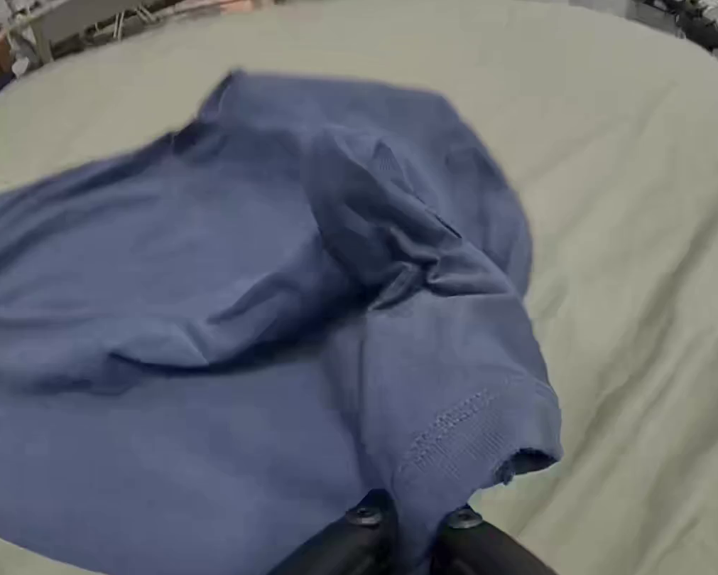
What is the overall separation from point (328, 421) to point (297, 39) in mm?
514

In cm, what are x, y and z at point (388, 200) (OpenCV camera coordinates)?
(1.2, -3.6, 16.5)

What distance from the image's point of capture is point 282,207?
248mm

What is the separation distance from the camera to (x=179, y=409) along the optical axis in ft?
0.536

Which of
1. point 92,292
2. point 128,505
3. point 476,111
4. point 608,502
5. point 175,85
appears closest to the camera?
point 608,502

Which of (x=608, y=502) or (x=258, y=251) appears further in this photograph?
(x=258, y=251)

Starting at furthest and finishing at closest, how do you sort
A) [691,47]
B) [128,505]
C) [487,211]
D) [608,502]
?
[691,47] → [487,211] → [128,505] → [608,502]

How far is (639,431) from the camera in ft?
0.488

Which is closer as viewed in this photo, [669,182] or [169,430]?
[169,430]

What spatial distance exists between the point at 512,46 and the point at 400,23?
167mm

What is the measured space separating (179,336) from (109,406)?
6.5cm

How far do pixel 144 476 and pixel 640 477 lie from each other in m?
0.228

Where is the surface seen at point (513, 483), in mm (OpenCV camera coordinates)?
(64, 83, 148)

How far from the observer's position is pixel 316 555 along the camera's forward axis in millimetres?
74

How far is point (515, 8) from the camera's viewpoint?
57.1 cm

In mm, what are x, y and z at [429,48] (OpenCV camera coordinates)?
(74, -283, 422)

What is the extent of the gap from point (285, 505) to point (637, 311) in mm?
203

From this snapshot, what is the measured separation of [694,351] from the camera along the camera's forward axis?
16.7cm

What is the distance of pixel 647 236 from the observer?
21.9 centimetres

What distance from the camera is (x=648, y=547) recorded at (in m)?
0.117

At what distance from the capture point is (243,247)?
9.29 inches

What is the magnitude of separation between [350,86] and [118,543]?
31.1cm

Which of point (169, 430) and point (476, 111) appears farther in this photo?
point (476, 111)
